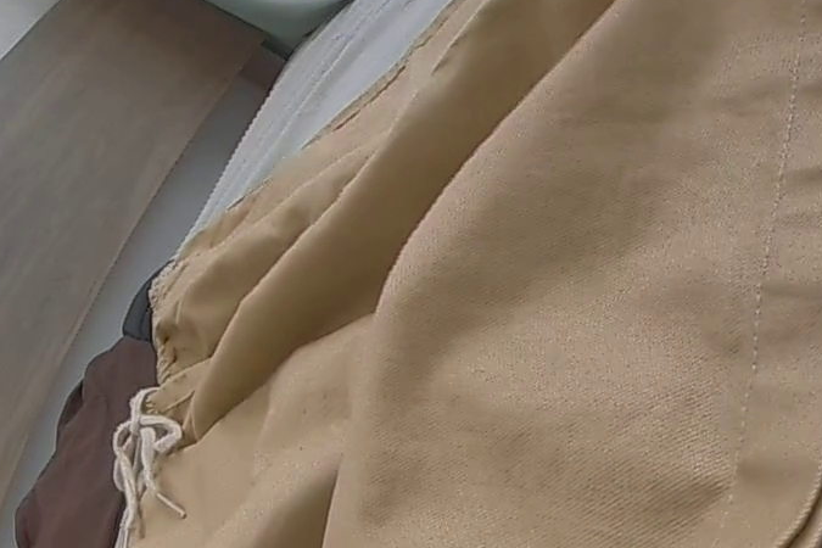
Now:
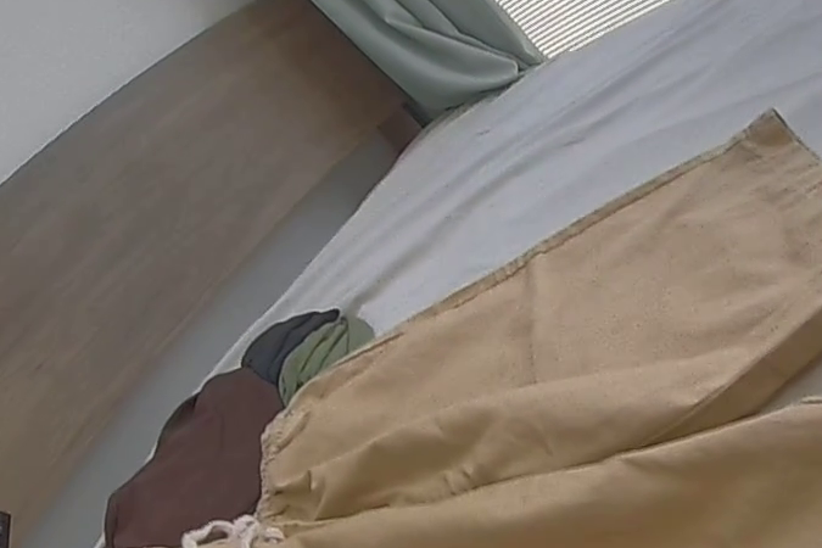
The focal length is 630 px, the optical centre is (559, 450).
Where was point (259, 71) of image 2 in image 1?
[102, 47]
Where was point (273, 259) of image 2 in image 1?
[157, 232]
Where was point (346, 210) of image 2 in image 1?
[226, 164]
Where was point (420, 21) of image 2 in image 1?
out of view
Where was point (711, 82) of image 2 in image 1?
out of view
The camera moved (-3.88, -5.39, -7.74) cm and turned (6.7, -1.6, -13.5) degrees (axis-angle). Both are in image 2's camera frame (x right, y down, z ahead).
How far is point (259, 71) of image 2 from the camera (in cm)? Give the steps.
Same point in image 1: (102, 47)
Lens distortion: too large to triangulate
Depth ≈ 109.2 cm
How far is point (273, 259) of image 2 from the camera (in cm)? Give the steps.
Same point in image 1: (157, 232)
Lens distortion: too large to triangulate
Depth ≈ 110.5 cm
